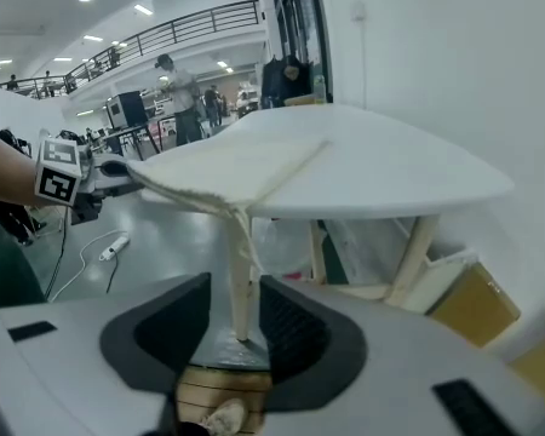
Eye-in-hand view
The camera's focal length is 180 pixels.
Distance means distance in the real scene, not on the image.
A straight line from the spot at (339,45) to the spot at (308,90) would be 6.7 feet long.
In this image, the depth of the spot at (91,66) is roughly 10.1 feet.
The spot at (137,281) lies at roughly 3.1 feet from the camera.
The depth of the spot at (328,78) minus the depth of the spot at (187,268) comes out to 2.2 feet.
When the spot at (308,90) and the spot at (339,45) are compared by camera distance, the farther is the spot at (308,90).
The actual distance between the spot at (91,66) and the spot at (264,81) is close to 23.1 feet.
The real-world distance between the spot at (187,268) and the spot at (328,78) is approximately 7.9 feet.
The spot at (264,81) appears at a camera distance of 10.5 feet.
